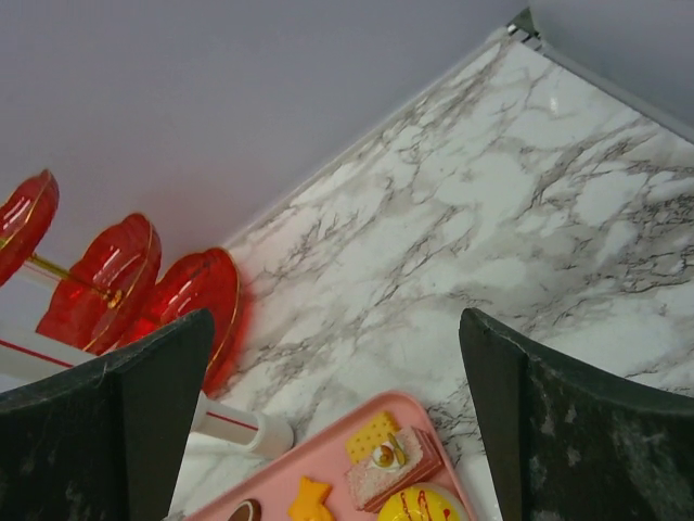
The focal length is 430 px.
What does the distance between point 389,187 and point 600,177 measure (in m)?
0.217

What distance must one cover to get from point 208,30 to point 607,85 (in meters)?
0.419

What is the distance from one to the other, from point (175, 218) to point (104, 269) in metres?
0.131

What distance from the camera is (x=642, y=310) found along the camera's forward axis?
0.288m

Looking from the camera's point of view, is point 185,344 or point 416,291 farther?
point 416,291

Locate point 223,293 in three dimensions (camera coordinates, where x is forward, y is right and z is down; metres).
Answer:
(0.519, -0.154, 0.037)

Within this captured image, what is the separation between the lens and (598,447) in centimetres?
6.9

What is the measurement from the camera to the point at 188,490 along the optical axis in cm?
43.4

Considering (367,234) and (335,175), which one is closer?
(367,234)

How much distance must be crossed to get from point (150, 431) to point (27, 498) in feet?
0.125

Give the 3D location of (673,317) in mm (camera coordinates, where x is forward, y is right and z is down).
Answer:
(276, 213, 35)

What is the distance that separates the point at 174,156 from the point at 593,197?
0.478 m

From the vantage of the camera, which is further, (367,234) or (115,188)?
(115,188)

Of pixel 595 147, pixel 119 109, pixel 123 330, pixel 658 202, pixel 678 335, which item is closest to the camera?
pixel 678 335

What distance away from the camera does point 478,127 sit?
46.3 centimetres

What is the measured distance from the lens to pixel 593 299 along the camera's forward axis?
12.17 inches

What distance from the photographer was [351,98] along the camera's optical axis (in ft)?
1.812

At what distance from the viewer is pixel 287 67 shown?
50.8cm

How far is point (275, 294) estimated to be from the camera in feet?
1.681

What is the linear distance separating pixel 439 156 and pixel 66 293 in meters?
0.471

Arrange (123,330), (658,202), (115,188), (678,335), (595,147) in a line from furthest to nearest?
(115,188)
(123,330)
(595,147)
(658,202)
(678,335)

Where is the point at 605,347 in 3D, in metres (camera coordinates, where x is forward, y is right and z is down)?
(0.289, 0.175, 0.058)

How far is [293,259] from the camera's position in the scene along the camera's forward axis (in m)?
0.526
